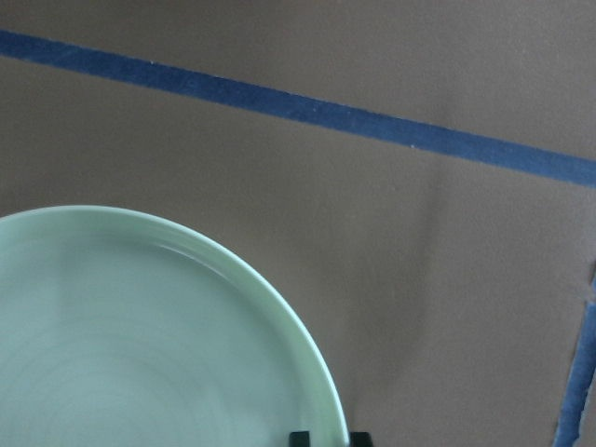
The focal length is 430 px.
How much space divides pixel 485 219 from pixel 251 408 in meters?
0.111

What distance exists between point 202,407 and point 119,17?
151 mm

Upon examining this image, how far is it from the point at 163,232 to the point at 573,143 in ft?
0.508

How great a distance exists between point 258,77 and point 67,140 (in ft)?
0.254

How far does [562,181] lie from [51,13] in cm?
20.5

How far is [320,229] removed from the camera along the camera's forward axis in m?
0.163

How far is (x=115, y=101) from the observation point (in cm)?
16.6

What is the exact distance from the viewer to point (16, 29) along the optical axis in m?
0.167

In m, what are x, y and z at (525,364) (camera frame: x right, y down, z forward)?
(0.085, 0.052, 0.161)

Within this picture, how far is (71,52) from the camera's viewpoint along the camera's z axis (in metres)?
0.167

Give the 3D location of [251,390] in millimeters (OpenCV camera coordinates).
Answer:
(-17, 60, 158)

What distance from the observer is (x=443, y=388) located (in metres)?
0.162

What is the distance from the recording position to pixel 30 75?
0.167 m

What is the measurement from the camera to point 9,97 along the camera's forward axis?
0.167 meters

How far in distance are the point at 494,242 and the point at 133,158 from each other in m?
0.140

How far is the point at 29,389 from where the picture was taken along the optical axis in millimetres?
158

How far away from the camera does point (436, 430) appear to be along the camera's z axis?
162 millimetres

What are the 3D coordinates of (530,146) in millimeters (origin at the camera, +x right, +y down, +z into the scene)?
(86, -30, 161)
